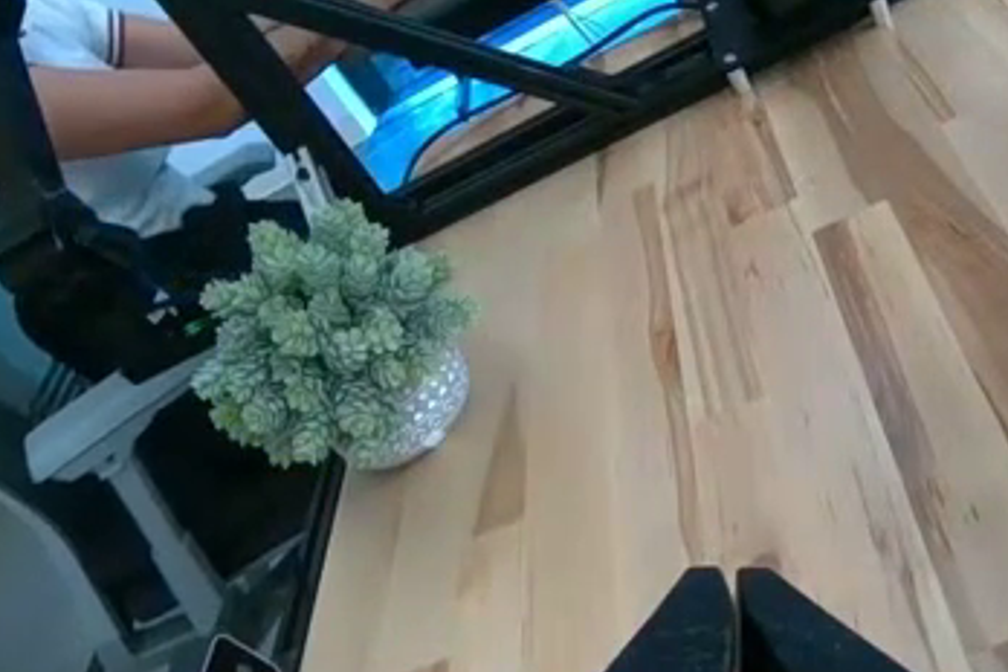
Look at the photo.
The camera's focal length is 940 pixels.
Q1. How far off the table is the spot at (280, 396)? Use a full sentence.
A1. The spot at (280, 396) is 10.0 cm above the table.

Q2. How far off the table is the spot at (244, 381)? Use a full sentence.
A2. The spot at (244, 381) is 11.1 cm above the table.

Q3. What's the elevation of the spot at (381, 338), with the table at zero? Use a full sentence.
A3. Relative to the table, the height of the spot at (381, 338) is 9.6 cm.

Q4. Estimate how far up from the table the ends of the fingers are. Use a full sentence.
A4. To bring its tips level with the table, the hand must descend 21.6 cm.

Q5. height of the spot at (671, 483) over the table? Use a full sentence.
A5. Measured up from the table, the spot at (671, 483) is at 0.0 cm.

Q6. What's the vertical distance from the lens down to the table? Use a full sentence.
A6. The camera is 30.3 cm above the table.

